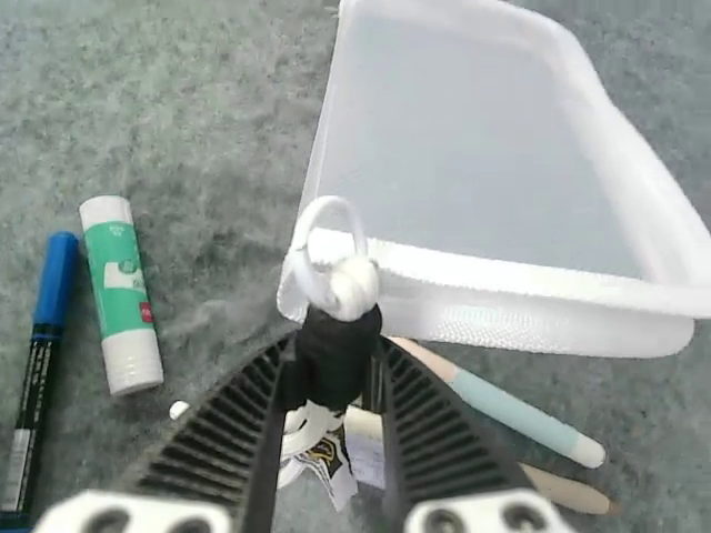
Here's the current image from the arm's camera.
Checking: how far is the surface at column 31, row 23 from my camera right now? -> Somewhere near 29.6 cm.
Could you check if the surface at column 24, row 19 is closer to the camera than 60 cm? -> Yes.
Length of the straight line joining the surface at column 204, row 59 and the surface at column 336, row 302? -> 24.7 cm
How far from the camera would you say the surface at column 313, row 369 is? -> The camera is 12.2 cm from the surface at column 313, row 369.
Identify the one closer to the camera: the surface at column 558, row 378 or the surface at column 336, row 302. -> The surface at column 336, row 302 sits closer.
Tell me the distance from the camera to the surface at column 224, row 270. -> The depth is 25.6 cm.
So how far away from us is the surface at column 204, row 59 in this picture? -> Roughly 30.6 cm from the viewpoint.
